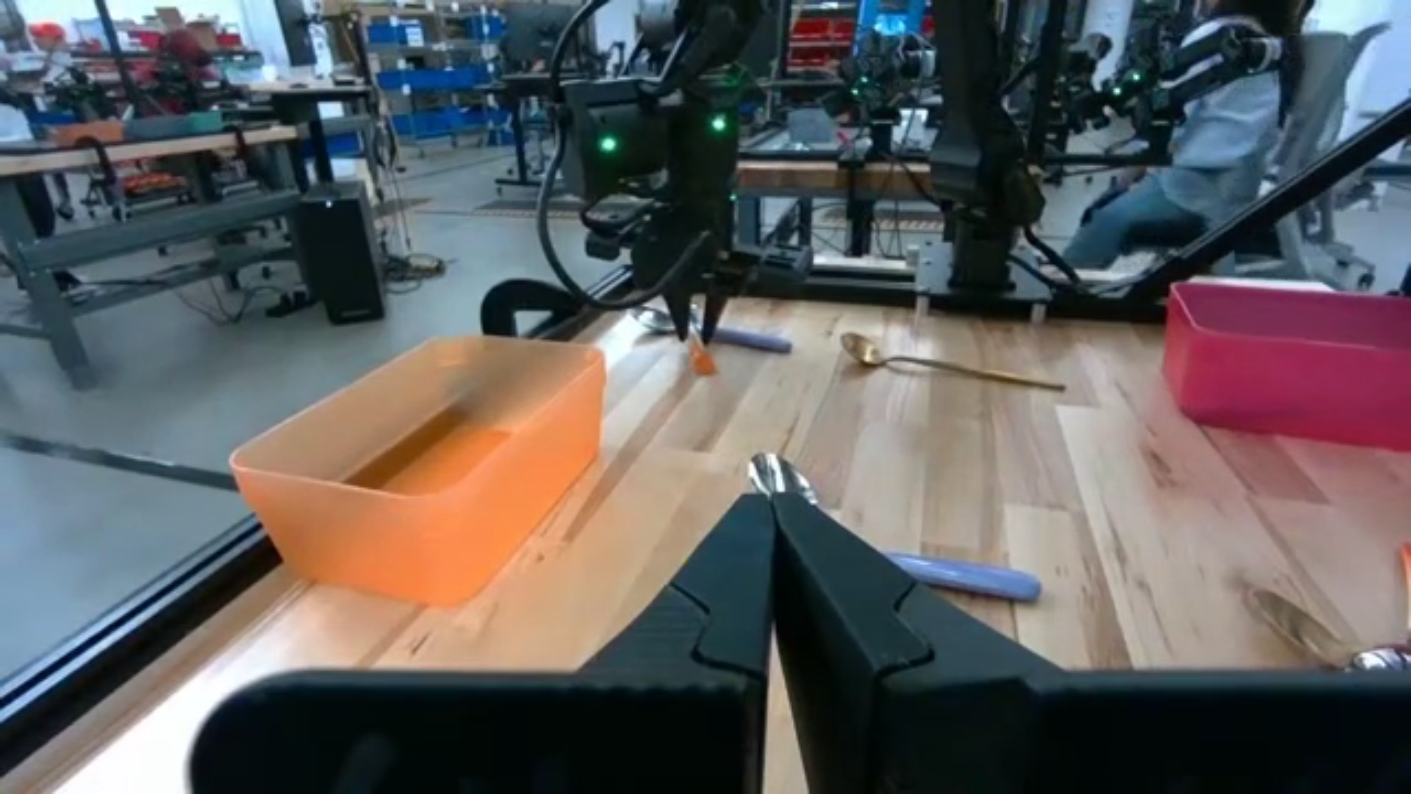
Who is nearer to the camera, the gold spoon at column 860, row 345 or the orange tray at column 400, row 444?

The orange tray

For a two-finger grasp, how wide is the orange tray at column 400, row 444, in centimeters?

About 19 cm

